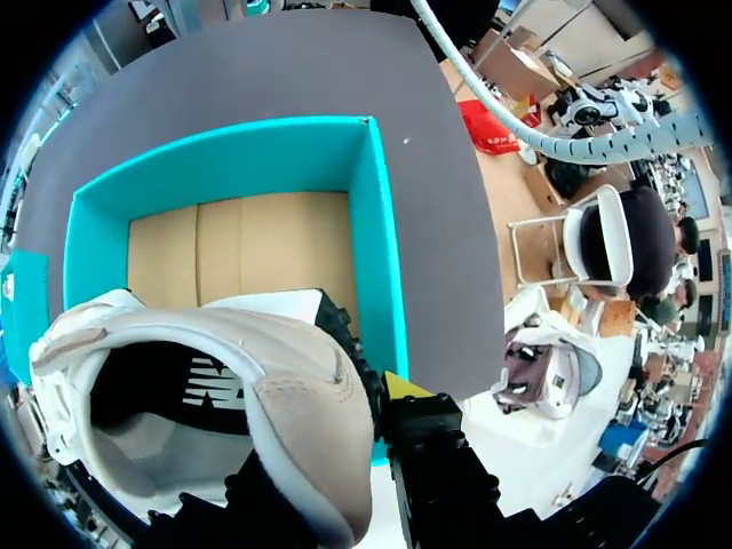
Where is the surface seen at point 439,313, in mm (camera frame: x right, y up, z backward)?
(107, -48, -328)

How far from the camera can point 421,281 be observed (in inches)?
12.81

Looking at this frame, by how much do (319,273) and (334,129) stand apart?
171 millimetres

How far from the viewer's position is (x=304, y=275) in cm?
29.1

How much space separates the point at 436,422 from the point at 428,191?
1.079 feet

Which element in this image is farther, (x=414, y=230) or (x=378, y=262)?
(x=414, y=230)

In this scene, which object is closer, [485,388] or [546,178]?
[485,388]

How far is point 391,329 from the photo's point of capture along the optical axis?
0.177 metres

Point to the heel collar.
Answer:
[308, 390]

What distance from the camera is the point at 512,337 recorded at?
819mm

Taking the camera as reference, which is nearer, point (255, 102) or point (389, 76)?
point (255, 102)

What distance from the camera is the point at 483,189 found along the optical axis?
35.9 cm

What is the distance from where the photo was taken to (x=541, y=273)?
51.39 inches

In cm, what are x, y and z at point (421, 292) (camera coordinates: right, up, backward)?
(7.9, -1.7, -32.4)

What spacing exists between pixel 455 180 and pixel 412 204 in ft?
0.319

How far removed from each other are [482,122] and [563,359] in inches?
52.51

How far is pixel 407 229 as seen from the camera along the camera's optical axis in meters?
0.326

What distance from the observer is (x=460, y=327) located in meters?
0.333
